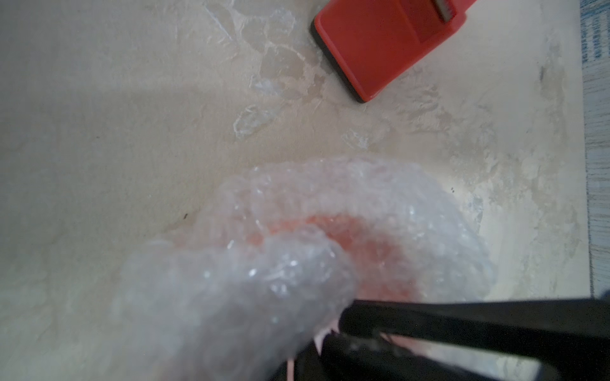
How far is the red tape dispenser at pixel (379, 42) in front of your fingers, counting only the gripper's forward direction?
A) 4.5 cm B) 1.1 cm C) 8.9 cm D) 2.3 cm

C

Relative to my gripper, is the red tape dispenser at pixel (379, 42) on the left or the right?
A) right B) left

A

